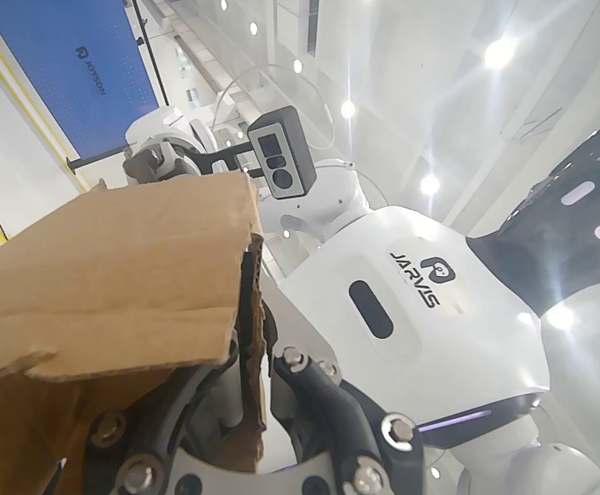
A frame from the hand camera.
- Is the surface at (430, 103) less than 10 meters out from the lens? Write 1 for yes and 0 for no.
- 1
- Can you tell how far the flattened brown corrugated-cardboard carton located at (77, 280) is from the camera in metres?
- 0.07 meters
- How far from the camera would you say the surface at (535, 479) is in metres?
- 0.27 meters
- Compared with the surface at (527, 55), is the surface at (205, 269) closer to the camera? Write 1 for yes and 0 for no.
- 1
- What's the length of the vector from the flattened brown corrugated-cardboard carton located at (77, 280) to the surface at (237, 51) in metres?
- 7.72 meters
